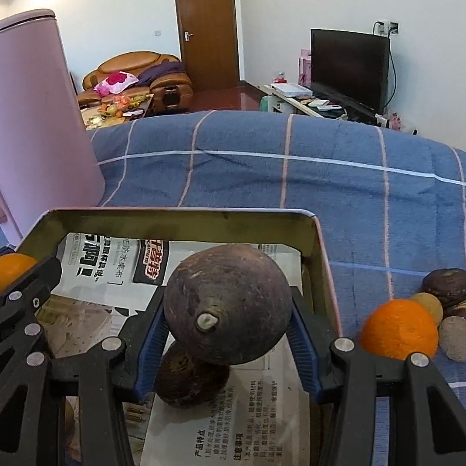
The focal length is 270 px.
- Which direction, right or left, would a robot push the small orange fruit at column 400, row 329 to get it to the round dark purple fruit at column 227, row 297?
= left
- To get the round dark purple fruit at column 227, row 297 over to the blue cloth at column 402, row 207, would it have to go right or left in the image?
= right
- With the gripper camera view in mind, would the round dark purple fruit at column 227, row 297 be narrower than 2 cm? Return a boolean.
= False
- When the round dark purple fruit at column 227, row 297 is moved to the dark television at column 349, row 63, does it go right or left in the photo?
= right
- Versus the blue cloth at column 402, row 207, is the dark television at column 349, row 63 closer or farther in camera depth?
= farther
